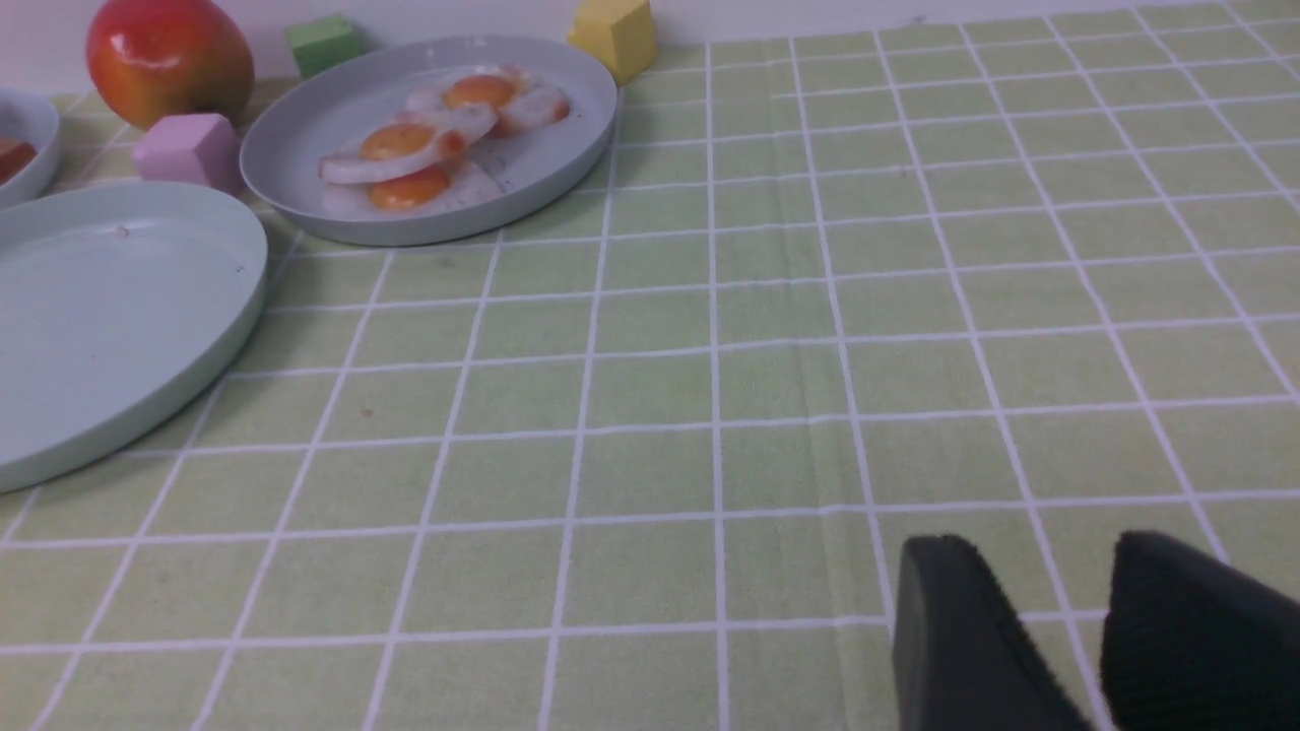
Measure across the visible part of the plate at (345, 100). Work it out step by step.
Physical size ≈ 18.3 cm
Opposite edges: (245, 179), (616, 104)
Size in the image = √((616 − 245)² + (179 − 104)²) = 379 px
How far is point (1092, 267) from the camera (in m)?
0.362
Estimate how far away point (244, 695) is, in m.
0.261
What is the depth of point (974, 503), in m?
0.286
